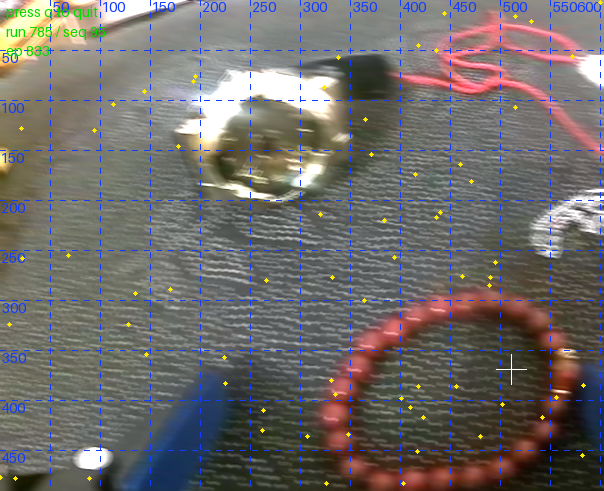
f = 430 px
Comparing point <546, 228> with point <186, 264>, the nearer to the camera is point <546, 228>.
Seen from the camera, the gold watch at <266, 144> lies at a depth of 14.2 centimeters.
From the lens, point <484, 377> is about 10.5 centimeters away.
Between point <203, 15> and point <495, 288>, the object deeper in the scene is point <203, 15>.
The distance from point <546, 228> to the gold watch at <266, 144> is 10.1 centimeters.
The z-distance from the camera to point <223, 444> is 11.1 centimeters.
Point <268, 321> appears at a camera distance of 13.1 centimeters.
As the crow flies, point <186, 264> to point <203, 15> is 24.7 centimeters.
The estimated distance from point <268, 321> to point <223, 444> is 4.0 centimeters.
